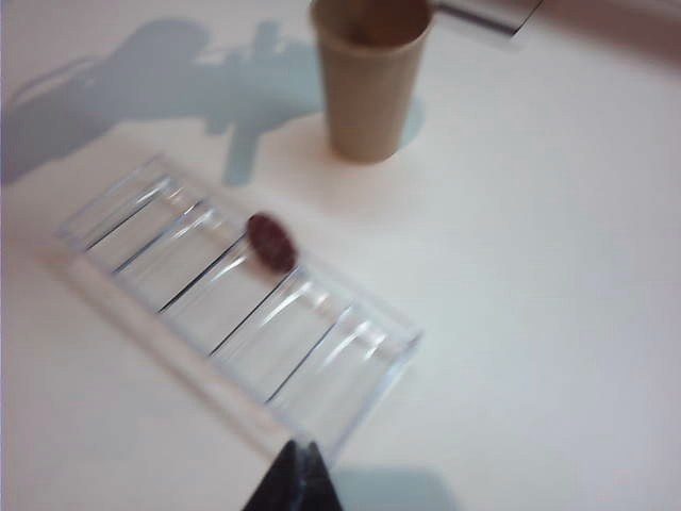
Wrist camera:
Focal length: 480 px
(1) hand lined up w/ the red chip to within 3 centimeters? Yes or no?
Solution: No
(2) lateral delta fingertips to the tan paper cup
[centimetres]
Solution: right 1.8
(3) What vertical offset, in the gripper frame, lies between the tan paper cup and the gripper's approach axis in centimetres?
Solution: up 3.4
